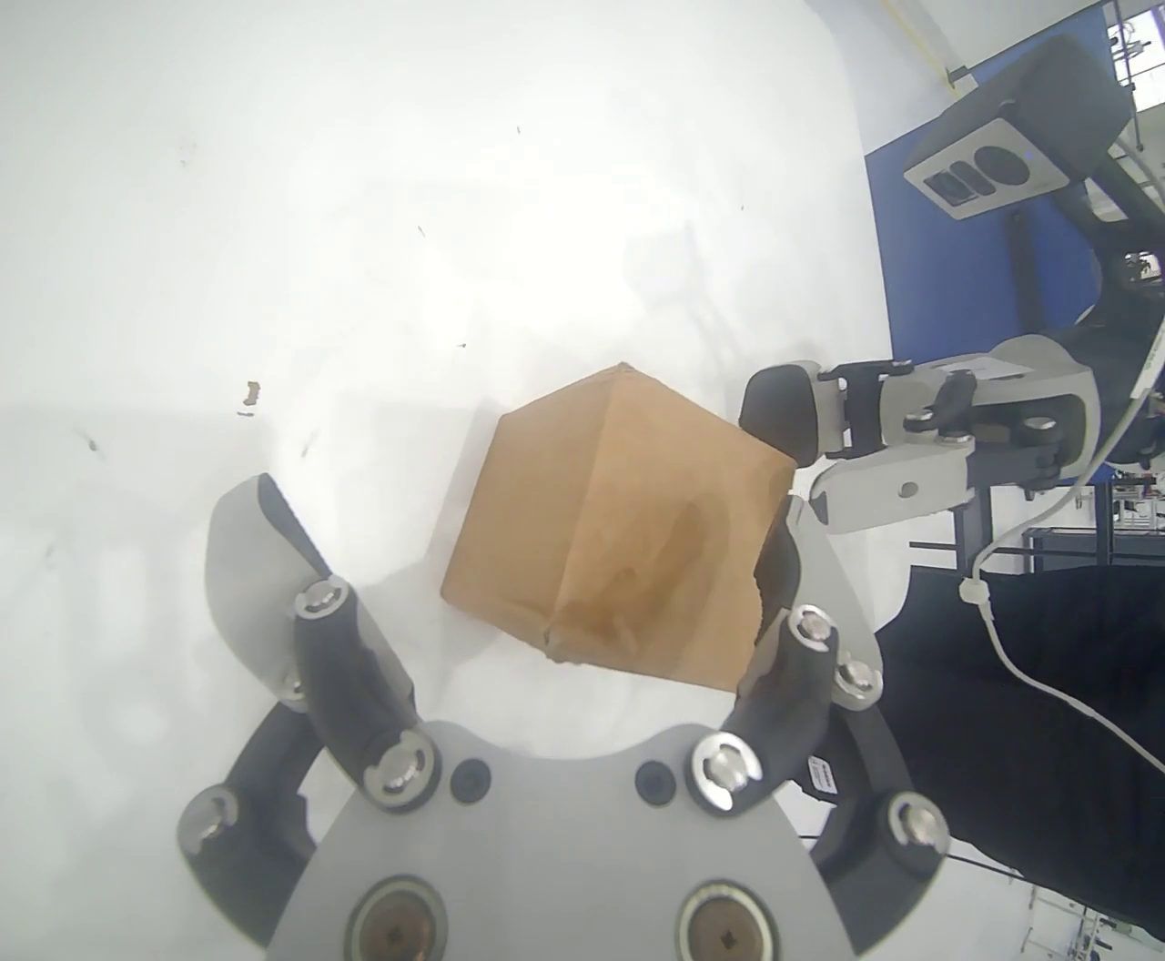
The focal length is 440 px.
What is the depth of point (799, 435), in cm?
23.8
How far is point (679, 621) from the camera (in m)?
0.114
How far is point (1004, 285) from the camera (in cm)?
39.5
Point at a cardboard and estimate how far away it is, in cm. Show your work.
Location: (621, 515)
Endpoints: (582, 661), (675, 392)
Span in pixels = √((675 - 582)² + (661 - 392)²) = 285 px
True span ≈ 7.4 cm
Depth = focal length × true span / span in pixels = 440 × 7.4 / 285 = 11.4 cm
